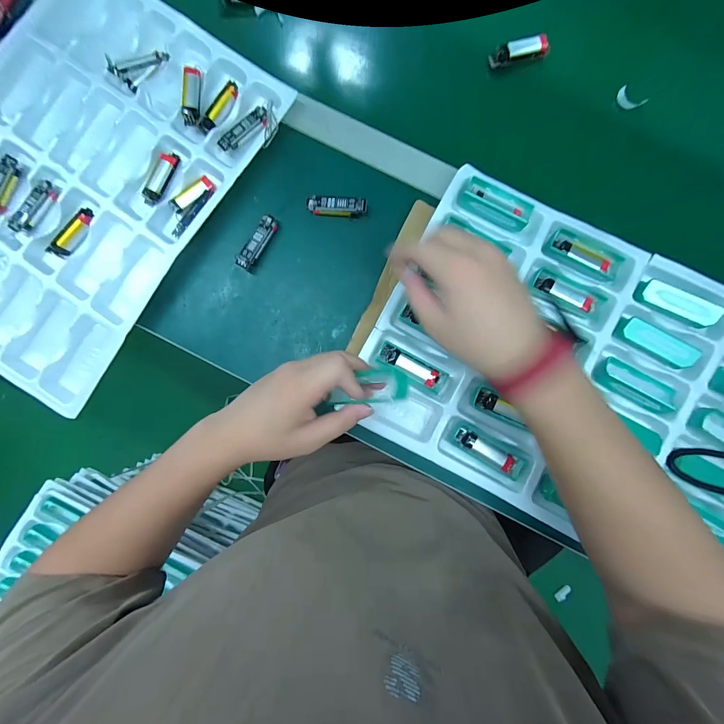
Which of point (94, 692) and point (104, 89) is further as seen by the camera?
point (104, 89)

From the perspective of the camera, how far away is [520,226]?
1.253 ft

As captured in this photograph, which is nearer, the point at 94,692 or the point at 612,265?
the point at 94,692

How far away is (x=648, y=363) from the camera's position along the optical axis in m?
0.374

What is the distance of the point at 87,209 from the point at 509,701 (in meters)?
0.598

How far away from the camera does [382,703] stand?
0.569ft

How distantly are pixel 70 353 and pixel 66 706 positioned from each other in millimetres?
368

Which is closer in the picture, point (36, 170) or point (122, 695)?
point (122, 695)

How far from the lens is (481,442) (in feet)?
1.236

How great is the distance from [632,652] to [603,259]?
357 millimetres

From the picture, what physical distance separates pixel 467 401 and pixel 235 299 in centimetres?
29.6

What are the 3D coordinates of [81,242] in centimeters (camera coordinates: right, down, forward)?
(-33.6, -14.3, 40.7)

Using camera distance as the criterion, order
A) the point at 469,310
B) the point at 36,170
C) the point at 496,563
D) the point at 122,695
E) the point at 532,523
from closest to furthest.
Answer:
the point at 122,695 → the point at 469,310 → the point at 496,563 → the point at 532,523 → the point at 36,170

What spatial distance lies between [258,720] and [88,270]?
1.544 feet

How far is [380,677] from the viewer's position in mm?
187

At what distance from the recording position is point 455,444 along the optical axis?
377 millimetres

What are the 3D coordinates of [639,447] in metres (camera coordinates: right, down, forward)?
(0.212, 0.065, 0.260)

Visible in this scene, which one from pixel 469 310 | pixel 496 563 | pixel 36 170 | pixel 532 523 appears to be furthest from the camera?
pixel 36 170

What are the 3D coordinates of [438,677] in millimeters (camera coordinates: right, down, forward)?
(44, 183, 197)

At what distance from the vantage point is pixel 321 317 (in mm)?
403

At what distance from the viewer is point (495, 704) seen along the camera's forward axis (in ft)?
0.629

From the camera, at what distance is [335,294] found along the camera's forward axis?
0.404m

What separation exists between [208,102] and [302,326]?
0.287m
